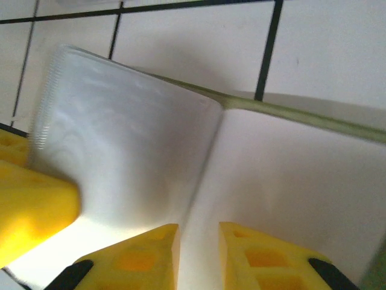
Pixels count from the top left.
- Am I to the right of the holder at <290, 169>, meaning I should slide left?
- No
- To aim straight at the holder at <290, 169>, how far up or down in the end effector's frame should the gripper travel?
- 2.0 cm up
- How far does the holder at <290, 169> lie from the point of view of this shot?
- Around 9.8 cm
